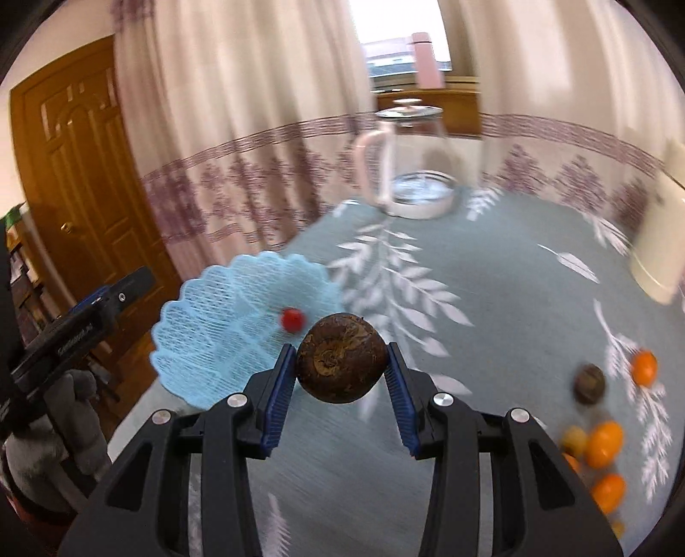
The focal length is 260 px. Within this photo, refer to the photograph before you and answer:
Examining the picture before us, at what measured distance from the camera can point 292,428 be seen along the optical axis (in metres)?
0.209

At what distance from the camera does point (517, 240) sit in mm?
337

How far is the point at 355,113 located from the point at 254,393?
2.231ft

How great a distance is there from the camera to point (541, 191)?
0.441 meters

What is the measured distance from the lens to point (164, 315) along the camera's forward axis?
0.259m

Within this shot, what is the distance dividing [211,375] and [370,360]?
22.4cm

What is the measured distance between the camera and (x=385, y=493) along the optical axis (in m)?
0.152

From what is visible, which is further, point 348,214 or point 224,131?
point 224,131

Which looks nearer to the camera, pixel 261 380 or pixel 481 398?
pixel 261 380

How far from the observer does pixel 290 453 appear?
190 mm

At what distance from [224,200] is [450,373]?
1228mm

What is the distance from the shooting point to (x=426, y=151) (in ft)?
1.887

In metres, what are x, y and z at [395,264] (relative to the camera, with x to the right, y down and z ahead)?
(0.075, -0.025, 0.355)

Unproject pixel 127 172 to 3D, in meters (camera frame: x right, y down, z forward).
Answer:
(-1.346, -0.697, 1.147)

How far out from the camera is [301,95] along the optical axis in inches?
22.38

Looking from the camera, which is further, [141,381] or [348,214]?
[141,381]

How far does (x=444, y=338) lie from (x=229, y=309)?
26.3 centimetres

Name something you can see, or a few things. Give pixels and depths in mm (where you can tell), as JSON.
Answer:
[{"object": "glass kettle", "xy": [418, 163]}, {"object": "brown water chestnut", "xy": [341, 358]}, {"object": "pale blue lattice basket", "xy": [223, 339], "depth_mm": 297}, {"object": "worktop", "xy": [492, 309], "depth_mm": 264}]
